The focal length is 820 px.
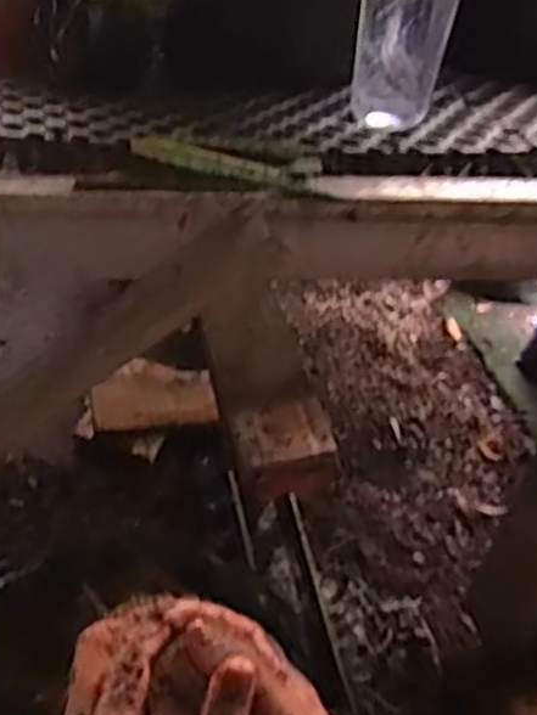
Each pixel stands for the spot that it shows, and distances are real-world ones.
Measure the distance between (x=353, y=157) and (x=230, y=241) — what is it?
0.405ft

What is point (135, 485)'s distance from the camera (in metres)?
1.132

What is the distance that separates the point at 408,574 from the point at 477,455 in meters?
0.298

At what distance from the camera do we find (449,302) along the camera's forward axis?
1662mm

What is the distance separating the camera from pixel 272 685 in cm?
42.6

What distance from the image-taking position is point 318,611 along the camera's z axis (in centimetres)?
100.0

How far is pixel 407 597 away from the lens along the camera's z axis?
107.5 centimetres

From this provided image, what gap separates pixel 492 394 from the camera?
4.901 ft

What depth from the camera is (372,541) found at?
1168mm

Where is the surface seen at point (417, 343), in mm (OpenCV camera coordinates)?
(265, -34, 1587)

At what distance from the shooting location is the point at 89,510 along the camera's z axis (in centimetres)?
109.2

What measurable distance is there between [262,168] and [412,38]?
163 millimetres

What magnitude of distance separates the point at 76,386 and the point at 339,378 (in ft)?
2.881

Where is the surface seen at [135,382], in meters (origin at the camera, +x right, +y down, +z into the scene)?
(-0.207, 0.035, 1.256)

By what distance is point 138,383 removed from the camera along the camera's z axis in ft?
4.112

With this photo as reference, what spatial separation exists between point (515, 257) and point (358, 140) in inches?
6.27

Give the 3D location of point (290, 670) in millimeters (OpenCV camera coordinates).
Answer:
(8, 170, 483)
